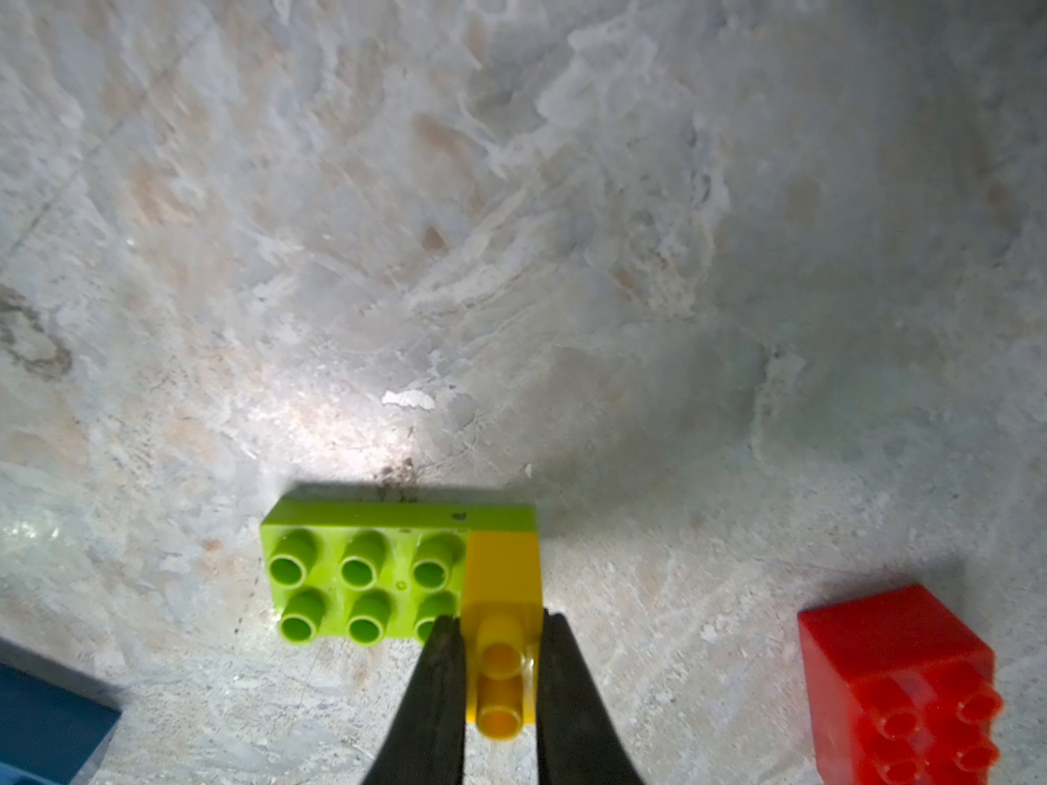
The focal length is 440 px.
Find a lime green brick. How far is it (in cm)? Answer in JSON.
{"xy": [365, 565], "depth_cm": 10.1}
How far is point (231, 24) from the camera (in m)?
0.07
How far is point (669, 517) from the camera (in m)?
0.11
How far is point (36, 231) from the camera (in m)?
0.09
